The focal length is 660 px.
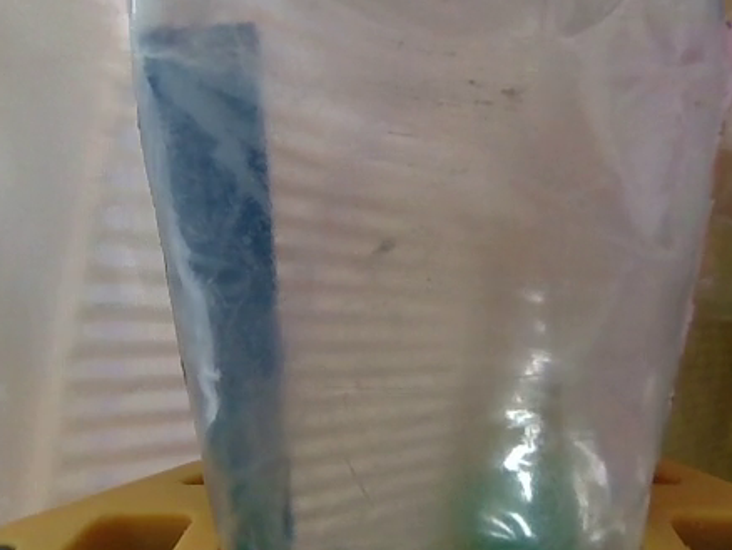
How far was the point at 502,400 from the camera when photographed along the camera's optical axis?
0.209 feet

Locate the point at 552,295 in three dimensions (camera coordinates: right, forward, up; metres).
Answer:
(0.019, 0.066, -0.002)

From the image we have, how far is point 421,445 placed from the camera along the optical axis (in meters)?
0.064

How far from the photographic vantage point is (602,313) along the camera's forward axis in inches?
2.55

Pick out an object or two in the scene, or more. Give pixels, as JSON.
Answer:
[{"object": "clear plastic bottle", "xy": [432, 174]}]

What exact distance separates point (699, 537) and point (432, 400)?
0.035 meters

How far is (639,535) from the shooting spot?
0.217 ft

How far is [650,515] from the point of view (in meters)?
0.070

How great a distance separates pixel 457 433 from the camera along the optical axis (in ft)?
0.208

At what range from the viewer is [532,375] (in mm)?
64

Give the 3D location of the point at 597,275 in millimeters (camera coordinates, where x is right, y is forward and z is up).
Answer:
(24, 65, 0)

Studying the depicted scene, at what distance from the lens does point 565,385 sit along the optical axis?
0.208ft
